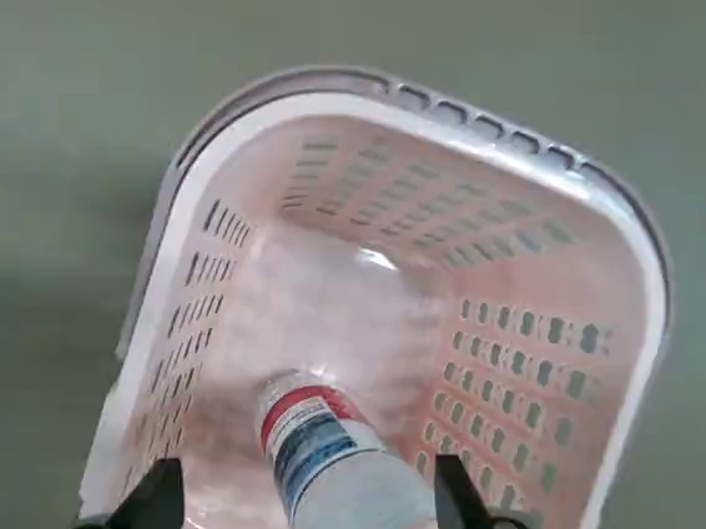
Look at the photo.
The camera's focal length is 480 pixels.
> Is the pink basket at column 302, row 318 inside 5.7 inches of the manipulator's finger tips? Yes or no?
no
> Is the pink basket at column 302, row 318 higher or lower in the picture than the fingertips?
higher
